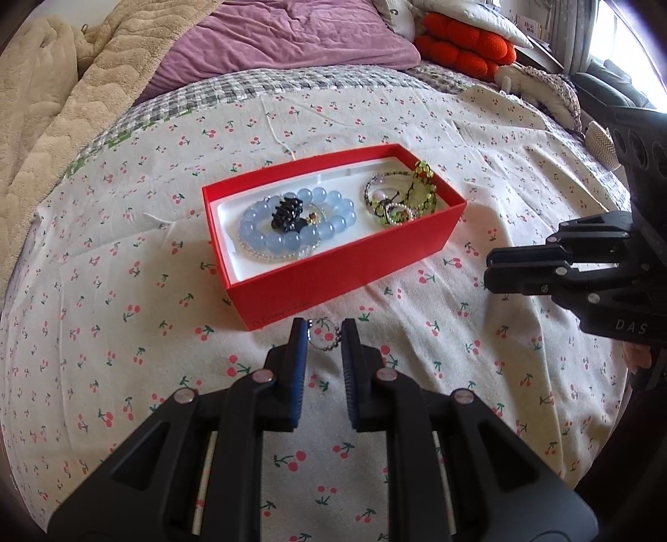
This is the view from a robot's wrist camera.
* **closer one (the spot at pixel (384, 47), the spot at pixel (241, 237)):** The spot at pixel (241, 237)
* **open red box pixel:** (346, 267)
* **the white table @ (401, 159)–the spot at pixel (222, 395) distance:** Not visible
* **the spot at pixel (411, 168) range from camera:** 21.3 cm
